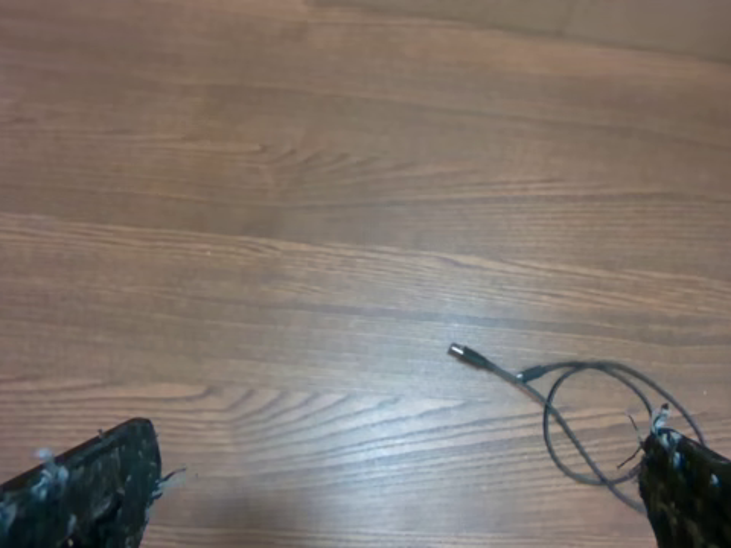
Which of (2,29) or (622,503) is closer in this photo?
(622,503)

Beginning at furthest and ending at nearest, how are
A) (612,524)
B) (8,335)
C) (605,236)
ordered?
(605,236) > (8,335) > (612,524)

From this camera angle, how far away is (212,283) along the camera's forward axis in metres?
0.526

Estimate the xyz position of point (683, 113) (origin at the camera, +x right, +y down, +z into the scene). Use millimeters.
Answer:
(455, -231, 670)

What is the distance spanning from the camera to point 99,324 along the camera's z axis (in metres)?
0.502

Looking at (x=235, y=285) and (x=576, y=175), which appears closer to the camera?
(x=235, y=285)

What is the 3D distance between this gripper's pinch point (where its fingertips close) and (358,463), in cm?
40.0

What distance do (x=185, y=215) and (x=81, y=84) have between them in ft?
0.723

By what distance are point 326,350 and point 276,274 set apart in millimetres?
99

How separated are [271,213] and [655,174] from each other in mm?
496

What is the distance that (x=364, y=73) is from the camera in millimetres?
650

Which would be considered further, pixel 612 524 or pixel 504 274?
pixel 504 274

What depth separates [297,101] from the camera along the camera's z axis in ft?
2.047

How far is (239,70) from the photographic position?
0.636 metres

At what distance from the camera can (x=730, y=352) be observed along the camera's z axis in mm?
535

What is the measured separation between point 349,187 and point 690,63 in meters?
0.574

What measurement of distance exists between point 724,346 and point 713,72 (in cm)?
44.4

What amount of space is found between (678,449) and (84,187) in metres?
0.608

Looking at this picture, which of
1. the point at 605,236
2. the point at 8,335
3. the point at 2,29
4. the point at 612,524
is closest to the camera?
the point at 612,524

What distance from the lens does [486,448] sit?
48.0 cm

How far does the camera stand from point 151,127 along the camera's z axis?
594mm

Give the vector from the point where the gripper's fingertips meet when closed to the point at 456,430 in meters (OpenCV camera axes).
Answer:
(0.083, 0.121, 0.390)

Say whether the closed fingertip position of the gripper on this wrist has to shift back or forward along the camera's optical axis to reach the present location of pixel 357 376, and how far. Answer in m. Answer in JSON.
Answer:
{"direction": "forward", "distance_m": 0.404}

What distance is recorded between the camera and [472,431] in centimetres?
48.5

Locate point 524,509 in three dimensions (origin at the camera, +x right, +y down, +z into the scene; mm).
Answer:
(152, 226, 460)

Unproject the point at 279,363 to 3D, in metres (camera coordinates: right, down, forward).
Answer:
(-0.084, 0.088, 0.499)

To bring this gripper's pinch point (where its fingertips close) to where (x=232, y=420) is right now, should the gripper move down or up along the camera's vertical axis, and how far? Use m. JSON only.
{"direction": "down", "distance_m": 0.104}
